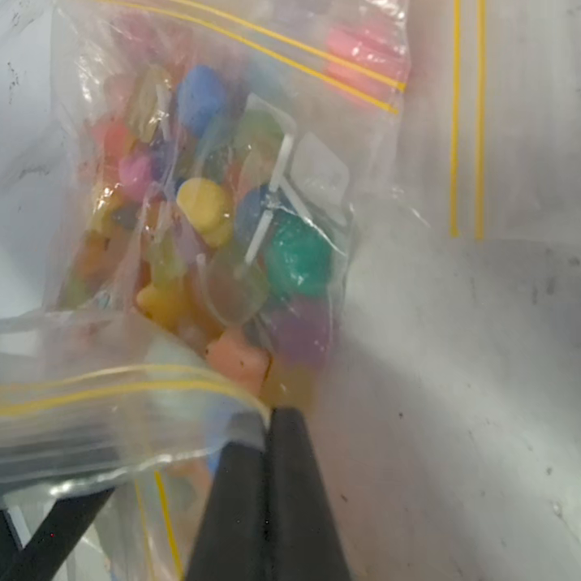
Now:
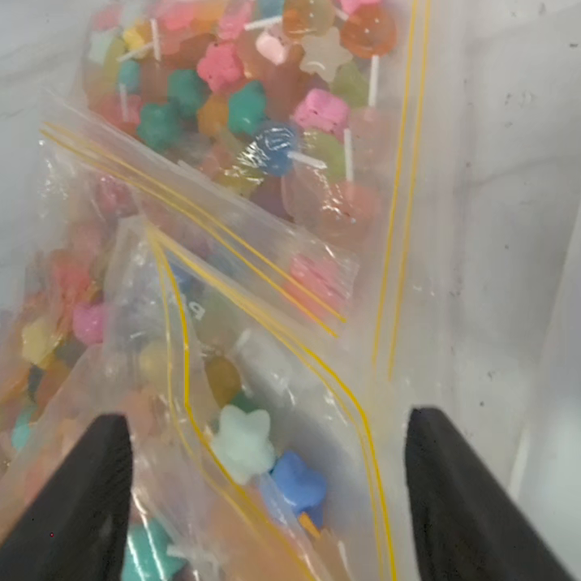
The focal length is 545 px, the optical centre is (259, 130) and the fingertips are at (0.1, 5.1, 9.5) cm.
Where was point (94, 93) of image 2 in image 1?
out of view
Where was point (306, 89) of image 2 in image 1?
out of view
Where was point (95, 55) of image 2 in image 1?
out of view
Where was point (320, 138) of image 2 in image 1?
out of view
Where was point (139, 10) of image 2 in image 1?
out of view
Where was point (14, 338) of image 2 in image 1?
[78, 211]
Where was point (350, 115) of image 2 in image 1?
out of view
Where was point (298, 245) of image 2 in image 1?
[336, 9]
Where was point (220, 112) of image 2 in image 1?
out of view
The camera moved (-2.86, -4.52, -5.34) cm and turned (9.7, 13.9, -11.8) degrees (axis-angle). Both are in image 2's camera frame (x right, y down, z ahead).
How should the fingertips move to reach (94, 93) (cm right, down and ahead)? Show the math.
Same point in image 1: out of view, so can't triangulate
Estimated depth ≈ 29.6 cm
Right of the camera = (x - centre x) × depth / focal length = (94 - 259) × 29.6 / 545 = -9.0 cm
Down from the camera = (y - centre y) × depth / focal length = (93 - 130) × 29.6 / 545 = -2.0 cm
From the fingertips = (right, down, depth) - fingertips = (-9.0, -2.0, 29.6) - (0.1, 5.1, 9.5) = (-9.1, -7.1, 20.1) cm
Would the fingertips close on that exact spot? no
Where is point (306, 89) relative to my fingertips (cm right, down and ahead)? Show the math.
Same point in image 1: out of view, so can't triangulate
Estimated depth ≈ 22.9 cm
Right of the camera = (x - centre x) × depth / focal length = (306 - 259) × 22.9 / 545 = 2.0 cm
Down from the camera = (y - centre y) × depth / focal length = (89 - 130) × 22.9 / 545 = -1.7 cm
From the fingertips = (right, down, depth) - fingertips = (2.0, -1.7, 22.9) - (0.1, 5.1, 9.5) = (1.9, -6.8, 13.4) cm
Would the fingertips close on that exact spot? no
